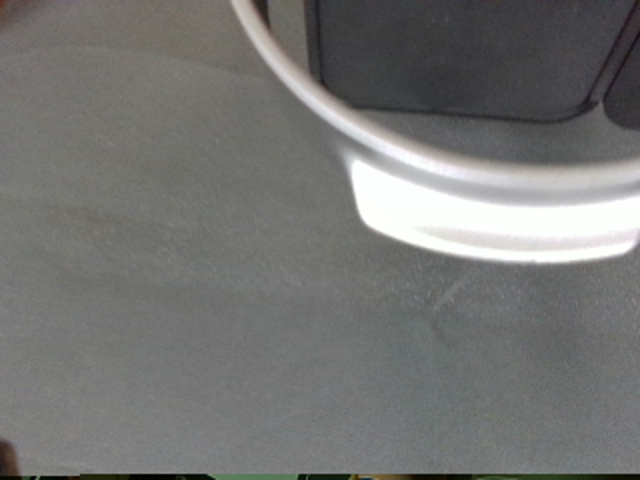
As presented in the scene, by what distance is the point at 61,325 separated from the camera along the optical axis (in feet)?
1.08

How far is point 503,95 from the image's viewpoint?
0.25m

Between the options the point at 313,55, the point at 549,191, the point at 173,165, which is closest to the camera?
the point at 549,191

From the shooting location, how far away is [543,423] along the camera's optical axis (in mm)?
296

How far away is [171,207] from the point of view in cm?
36.7

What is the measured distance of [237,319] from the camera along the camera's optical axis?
1.083 ft

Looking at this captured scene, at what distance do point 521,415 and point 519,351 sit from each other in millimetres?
32

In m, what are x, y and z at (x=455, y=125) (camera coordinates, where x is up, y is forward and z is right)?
(0.071, 0.383, 0.078)

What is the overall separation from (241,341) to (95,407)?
0.08 meters

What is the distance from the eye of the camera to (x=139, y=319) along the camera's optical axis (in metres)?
0.33

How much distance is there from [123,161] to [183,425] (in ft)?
0.56

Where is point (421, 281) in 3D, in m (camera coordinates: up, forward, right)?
(-0.023, 0.328, 0.049)

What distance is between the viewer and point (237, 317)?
331 mm

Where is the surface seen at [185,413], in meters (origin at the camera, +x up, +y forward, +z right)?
(-0.087, 0.306, -0.072)

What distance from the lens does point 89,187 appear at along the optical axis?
1.223 feet

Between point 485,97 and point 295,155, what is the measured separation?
0.16m

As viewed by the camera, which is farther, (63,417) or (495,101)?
(63,417)

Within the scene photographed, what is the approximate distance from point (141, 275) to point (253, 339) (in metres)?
0.08

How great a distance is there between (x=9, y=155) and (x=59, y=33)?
116 millimetres

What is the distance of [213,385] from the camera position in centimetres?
31.2

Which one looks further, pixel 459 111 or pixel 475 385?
pixel 475 385

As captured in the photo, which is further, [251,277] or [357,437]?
[251,277]

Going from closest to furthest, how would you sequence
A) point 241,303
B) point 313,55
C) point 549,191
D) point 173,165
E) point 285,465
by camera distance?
point 549,191 → point 313,55 → point 285,465 → point 241,303 → point 173,165
